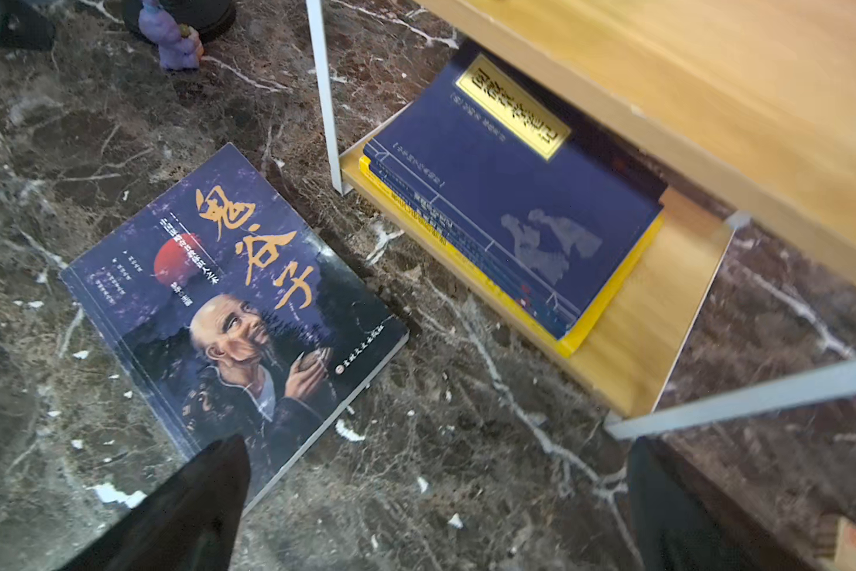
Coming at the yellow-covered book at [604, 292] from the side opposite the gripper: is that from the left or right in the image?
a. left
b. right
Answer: b
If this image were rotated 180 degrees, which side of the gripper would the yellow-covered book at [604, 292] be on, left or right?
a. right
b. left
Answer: b
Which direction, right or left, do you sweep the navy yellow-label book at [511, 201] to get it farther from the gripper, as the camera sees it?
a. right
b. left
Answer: a
